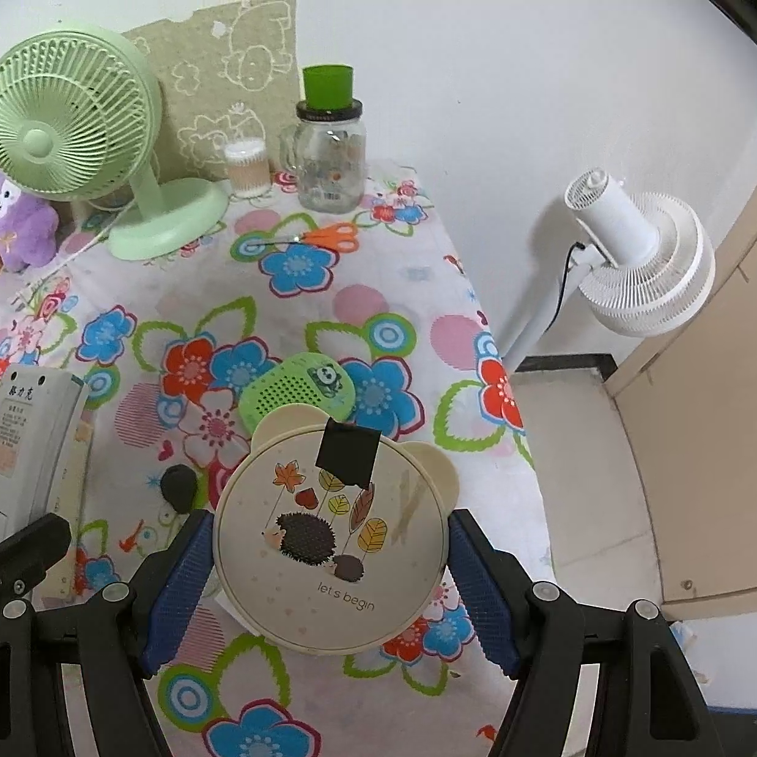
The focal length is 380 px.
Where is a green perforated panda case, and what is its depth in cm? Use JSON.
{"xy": [315, 379], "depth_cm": 30.6}
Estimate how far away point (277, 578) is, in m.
0.107
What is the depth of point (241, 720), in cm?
20.1
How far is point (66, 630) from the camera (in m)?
0.060
